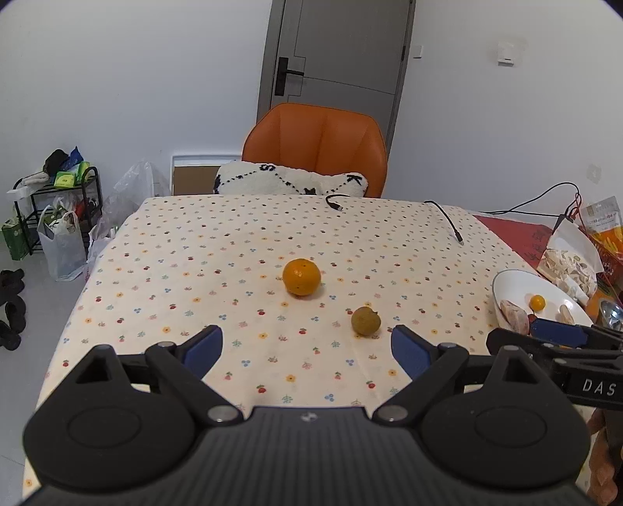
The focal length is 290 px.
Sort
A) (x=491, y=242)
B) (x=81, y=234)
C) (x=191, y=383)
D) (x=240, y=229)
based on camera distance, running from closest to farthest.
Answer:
1. (x=191, y=383)
2. (x=240, y=229)
3. (x=491, y=242)
4. (x=81, y=234)

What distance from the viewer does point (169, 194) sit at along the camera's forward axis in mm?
1472

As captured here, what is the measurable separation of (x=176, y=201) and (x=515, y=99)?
1240 mm

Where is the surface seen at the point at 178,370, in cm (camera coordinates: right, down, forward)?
(-3.9, 3.3, 7.6)

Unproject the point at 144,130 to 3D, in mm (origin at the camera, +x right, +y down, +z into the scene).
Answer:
(-944, -743, 1349)

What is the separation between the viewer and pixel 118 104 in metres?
1.21

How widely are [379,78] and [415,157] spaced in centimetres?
56.0

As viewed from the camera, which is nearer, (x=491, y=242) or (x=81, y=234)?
(x=491, y=242)

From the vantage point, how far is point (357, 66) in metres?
1.44

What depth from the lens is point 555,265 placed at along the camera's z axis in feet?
1.32

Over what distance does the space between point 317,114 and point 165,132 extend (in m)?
1.01

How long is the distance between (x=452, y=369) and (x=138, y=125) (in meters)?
1.80

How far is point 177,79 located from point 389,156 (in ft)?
4.61

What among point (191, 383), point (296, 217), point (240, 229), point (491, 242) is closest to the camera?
point (191, 383)

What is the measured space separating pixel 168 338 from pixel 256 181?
0.67 m

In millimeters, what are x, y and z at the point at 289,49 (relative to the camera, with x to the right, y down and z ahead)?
(-105, -1173, 1303)

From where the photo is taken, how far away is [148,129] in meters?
1.35

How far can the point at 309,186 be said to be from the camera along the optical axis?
0.87 m

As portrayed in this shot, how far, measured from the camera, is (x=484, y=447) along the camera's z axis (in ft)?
0.14

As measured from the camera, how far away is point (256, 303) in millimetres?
284

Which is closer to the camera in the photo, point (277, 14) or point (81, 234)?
point (277, 14)

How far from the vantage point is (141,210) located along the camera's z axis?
421 mm

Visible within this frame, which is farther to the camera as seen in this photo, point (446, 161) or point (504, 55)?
point (446, 161)
